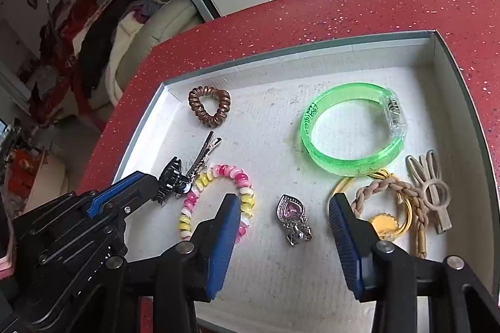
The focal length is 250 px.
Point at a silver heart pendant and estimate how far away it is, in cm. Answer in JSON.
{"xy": [292, 219], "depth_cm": 14.8}
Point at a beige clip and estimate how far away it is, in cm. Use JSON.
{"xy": [430, 185], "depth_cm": 13.0}
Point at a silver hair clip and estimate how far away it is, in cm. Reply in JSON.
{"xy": [206, 155], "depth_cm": 21.0}
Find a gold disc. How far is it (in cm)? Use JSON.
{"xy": [386, 225], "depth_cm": 12.3}
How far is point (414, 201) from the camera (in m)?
0.122
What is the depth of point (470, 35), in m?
0.184
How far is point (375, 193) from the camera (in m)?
0.131
